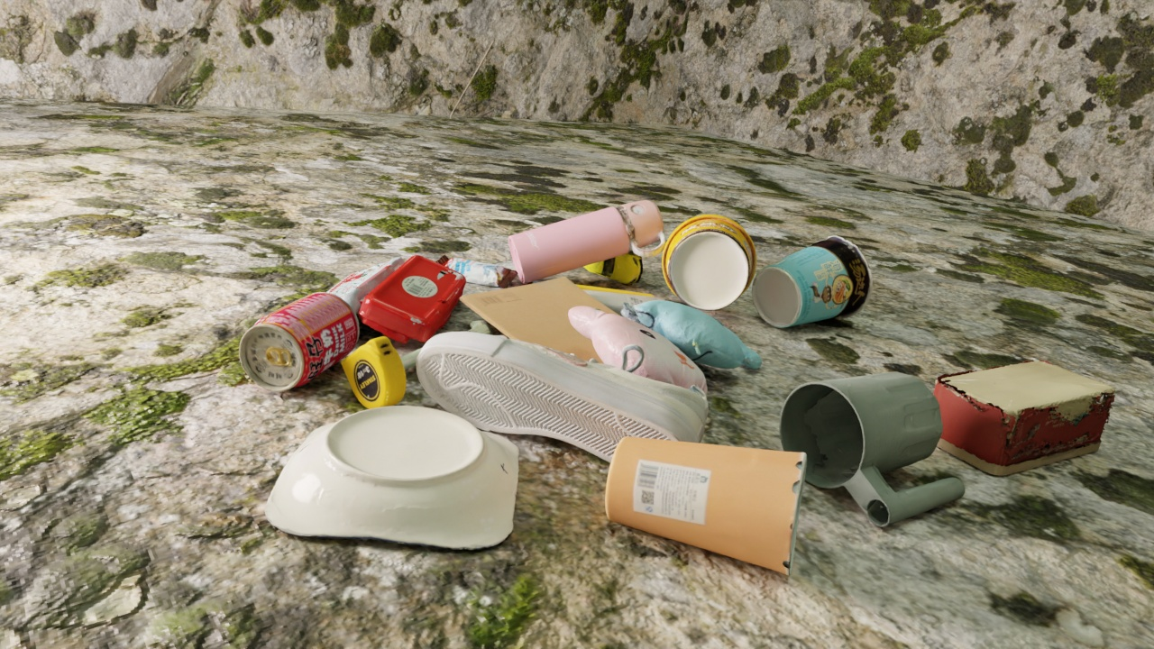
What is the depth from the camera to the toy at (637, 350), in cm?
76.6
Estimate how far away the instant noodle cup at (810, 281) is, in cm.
103.5
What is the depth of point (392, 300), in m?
0.85
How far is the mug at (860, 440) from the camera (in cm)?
65.5
